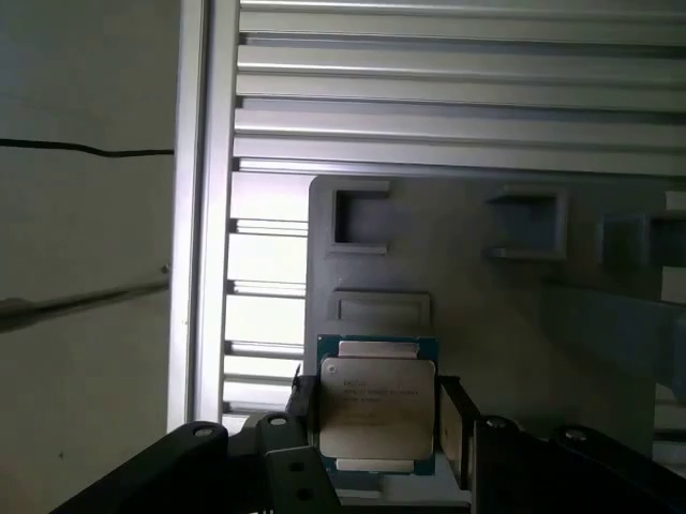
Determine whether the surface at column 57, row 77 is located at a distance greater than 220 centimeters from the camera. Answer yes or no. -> No.
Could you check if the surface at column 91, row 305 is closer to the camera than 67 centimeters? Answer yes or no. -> Yes.
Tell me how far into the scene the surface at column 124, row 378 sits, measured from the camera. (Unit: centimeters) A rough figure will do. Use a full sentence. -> The distance between the lens and the surface at column 124, row 378 is 114 centimeters.
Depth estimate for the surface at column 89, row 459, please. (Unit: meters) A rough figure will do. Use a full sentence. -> The surface at column 89, row 459 sits 1.16 meters from the camera.
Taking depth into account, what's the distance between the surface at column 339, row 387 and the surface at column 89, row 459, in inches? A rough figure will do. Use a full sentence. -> The real-world distance between the surface at column 339, row 387 and the surface at column 89, row 459 is approximately 52 inches.
